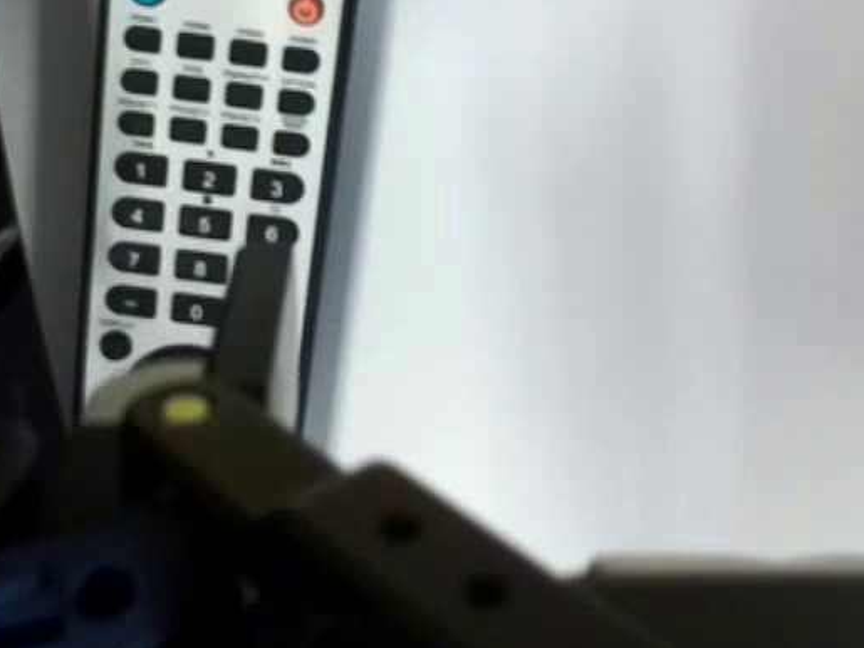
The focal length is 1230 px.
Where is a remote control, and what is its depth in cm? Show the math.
Location: (220, 12)
Endpoints: (92, 162), (332, 184)
Apparent size = sqrt((332 - 92)**2 + (184 - 162)**2) = 241 px
True size ~ 4.9 cm
Distance = focal length * true size / apparent size = 1230 * 4.9 / 241 = 25.0 cm
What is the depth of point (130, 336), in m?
0.26
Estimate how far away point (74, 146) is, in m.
0.27
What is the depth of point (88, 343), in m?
0.26
